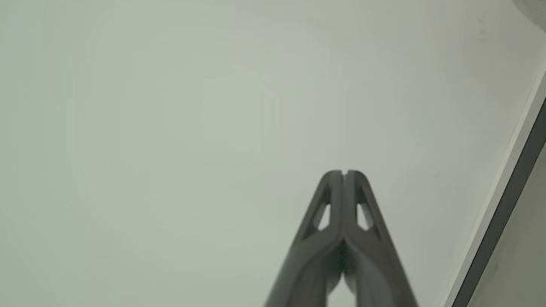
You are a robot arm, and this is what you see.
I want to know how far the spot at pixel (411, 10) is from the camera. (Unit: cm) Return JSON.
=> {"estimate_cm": 57}
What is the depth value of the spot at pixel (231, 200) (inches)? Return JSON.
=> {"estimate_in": 30}
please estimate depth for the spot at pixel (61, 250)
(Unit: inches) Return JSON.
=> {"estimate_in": 34}
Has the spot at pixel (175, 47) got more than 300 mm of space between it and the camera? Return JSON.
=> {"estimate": true}
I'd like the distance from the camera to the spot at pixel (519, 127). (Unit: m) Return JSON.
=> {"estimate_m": 0.63}
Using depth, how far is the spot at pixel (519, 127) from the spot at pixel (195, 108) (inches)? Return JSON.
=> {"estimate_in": 24}
